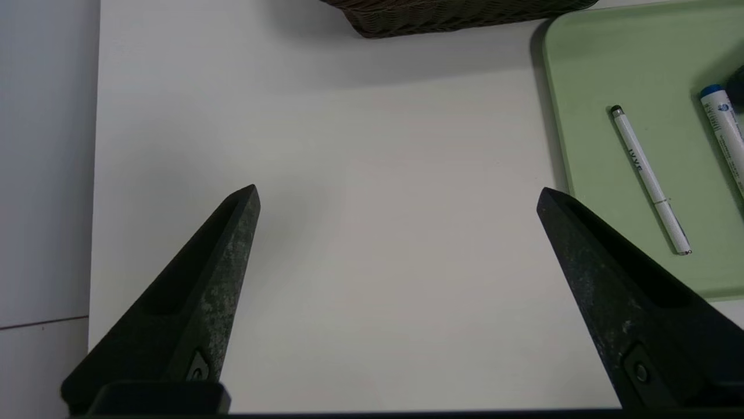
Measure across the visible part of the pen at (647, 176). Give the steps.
Physical span ≈ 13.9 cm
Opposite edges: (614, 106), (685, 255)
Span in the image = √((685 − 614)² + (255 − 106)²) = 165 px
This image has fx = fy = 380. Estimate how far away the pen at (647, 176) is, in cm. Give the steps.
Depth = focal length × physical span / span in the image = 380 × 13.9 / 165 = 32.0 cm
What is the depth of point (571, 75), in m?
0.345
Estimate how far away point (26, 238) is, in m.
0.304
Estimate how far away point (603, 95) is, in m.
0.341
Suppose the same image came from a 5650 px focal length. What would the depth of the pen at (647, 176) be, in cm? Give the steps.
Depth = focal length × physical span / span in the image = 5650 × 13.9 / 165 = 476.0 cm
